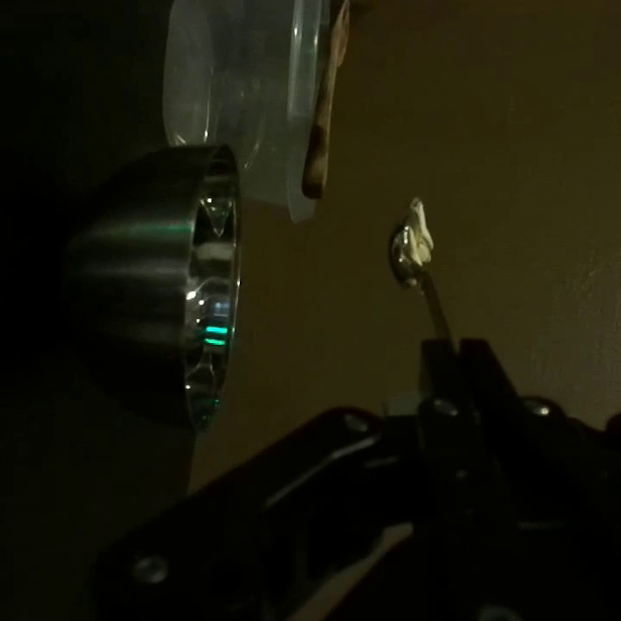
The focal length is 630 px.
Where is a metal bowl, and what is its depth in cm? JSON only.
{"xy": [153, 248], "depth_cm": 22.3}
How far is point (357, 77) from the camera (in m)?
0.716
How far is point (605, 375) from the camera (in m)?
0.601
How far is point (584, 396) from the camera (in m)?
0.594
